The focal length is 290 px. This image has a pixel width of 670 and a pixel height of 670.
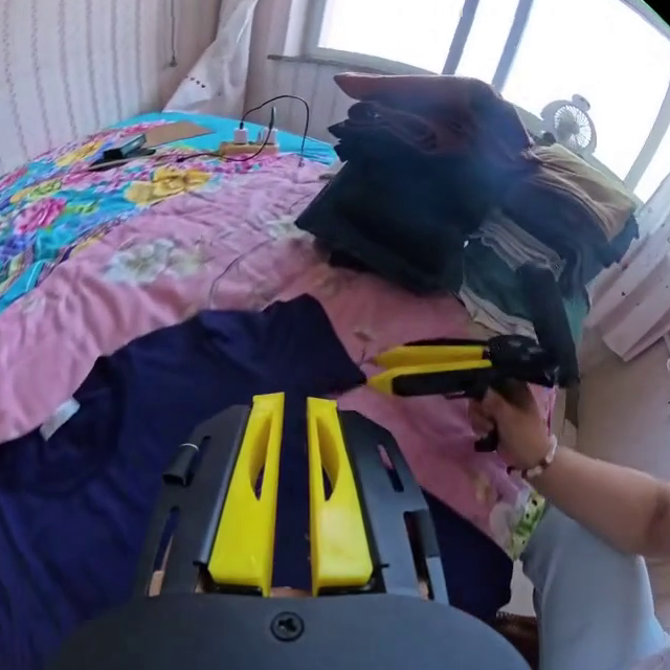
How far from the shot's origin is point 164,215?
51.0 cm

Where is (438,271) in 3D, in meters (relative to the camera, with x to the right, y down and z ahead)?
(0.156, -0.099, 0.438)

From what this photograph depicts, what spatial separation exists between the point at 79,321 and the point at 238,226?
12.30 inches

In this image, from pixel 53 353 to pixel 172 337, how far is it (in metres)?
0.171

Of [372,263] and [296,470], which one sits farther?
[372,263]

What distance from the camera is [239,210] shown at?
54.7cm

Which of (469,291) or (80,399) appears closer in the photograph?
(80,399)

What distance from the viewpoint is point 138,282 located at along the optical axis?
0.371 meters

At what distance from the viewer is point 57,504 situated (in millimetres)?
175

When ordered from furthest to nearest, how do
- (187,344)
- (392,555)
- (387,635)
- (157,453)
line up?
1. (187,344)
2. (157,453)
3. (392,555)
4. (387,635)

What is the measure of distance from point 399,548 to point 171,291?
1.355 feet

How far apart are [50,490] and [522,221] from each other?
0.730 meters

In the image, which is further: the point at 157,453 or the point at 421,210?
the point at 421,210

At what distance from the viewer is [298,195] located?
25.03 inches

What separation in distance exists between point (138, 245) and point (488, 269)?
60.8 centimetres

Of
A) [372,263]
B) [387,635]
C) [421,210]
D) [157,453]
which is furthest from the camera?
[372,263]

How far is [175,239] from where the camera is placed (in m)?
0.451

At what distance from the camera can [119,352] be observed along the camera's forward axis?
0.292 m

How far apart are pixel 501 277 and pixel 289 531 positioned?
0.512 metres

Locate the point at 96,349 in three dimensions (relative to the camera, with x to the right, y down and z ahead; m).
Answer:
(-0.298, 0.004, 0.296)

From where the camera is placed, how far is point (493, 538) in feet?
0.859

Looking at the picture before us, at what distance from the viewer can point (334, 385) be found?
33.8cm

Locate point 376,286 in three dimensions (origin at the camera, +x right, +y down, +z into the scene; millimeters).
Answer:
(67, -80, 481)
